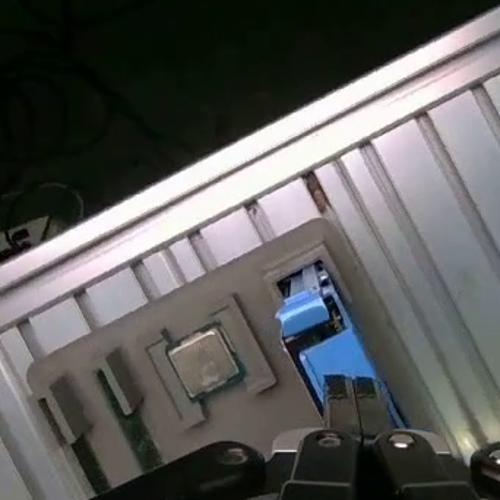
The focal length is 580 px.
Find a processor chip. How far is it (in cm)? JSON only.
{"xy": [205, 364], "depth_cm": 33.5}
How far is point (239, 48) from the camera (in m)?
1.191
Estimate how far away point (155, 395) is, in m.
0.341
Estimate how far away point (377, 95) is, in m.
0.361
